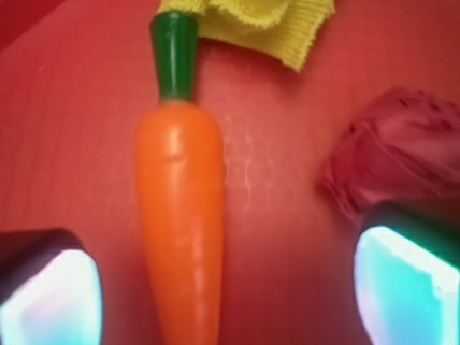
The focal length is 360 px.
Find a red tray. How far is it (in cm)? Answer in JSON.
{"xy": [30, 87], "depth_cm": 13.9}
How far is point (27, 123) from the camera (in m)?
0.14
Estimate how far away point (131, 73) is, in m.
0.14
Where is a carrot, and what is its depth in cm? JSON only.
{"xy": [178, 152], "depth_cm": 11.2}
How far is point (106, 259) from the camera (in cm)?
12.4
